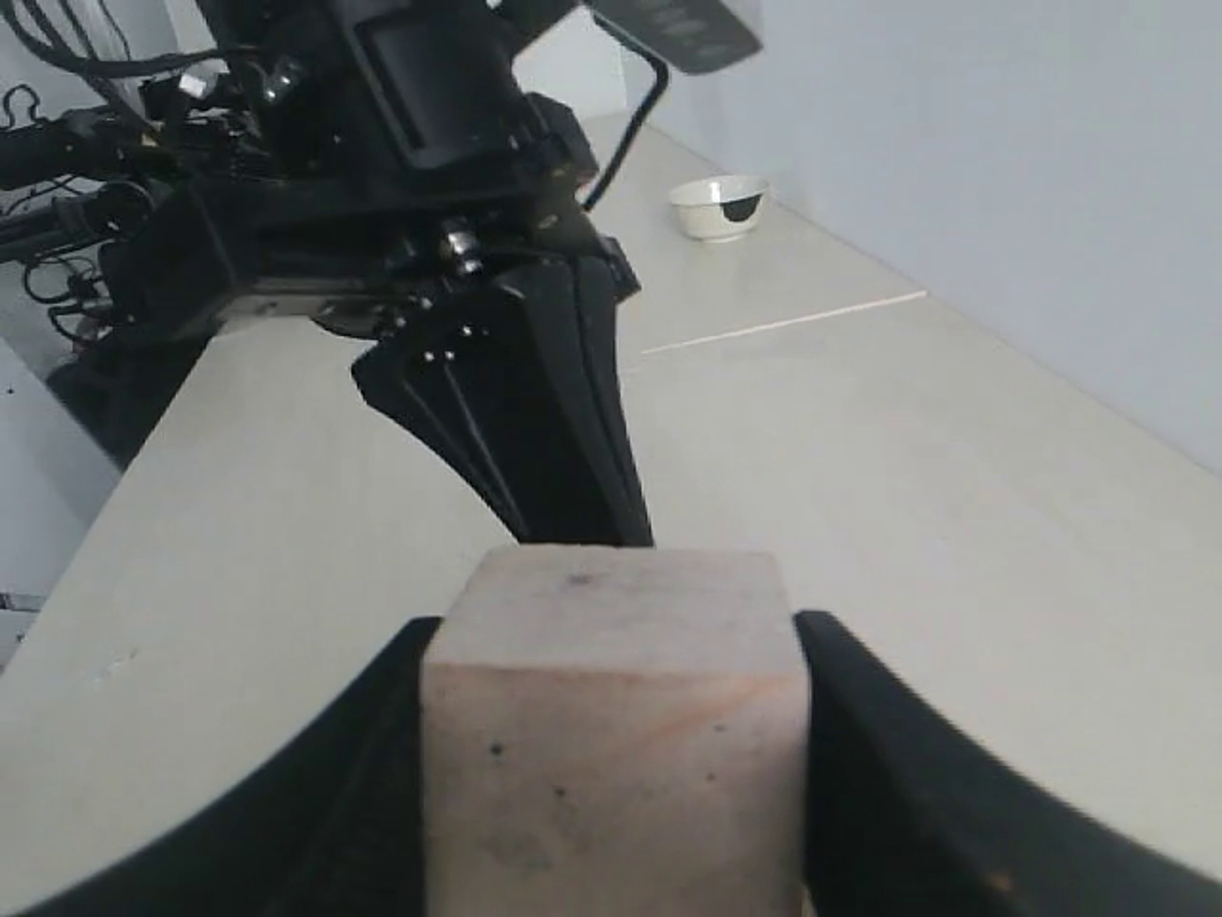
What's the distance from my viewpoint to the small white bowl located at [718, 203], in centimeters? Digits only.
107.8

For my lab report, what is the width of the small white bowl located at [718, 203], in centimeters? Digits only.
9.8

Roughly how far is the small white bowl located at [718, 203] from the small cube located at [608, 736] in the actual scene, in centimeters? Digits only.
103.6

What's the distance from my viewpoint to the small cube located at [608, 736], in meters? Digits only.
0.089

